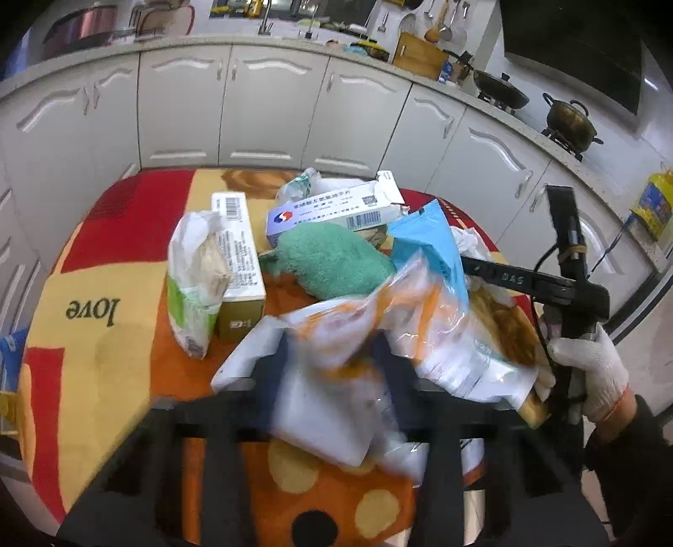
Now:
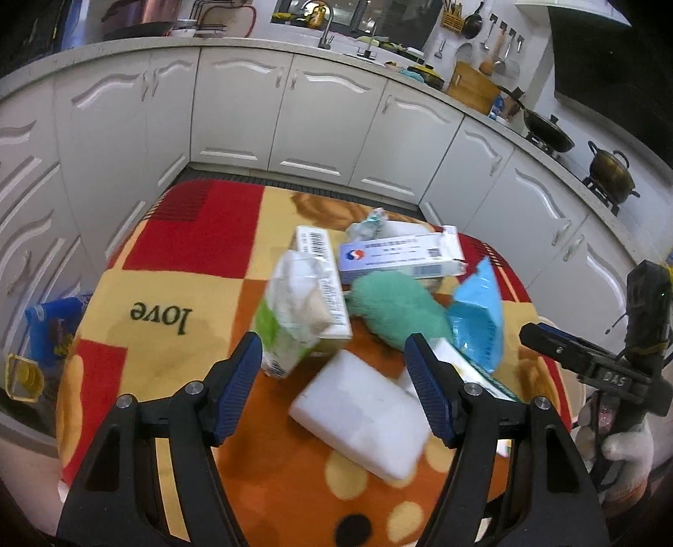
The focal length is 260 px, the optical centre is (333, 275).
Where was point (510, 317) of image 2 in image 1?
hidden
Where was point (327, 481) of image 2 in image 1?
[273, 473]
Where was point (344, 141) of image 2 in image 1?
[291, 123]
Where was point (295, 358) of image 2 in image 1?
[205, 329]
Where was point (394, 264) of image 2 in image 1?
[325, 218]
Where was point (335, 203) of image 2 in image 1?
[267, 174]
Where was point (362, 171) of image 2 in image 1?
[313, 152]
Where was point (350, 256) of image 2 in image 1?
[278, 218]
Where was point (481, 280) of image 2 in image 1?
[428, 220]
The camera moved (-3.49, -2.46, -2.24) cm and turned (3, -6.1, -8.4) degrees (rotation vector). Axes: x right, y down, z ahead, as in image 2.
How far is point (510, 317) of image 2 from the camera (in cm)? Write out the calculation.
In image 1: hidden, so can't triangulate
Estimated depth ≈ 30.3 cm
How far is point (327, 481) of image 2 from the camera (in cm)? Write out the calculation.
In image 1: (273, 473)
Lens distortion: too large to triangulate
Estimated depth ≈ 13.1 cm
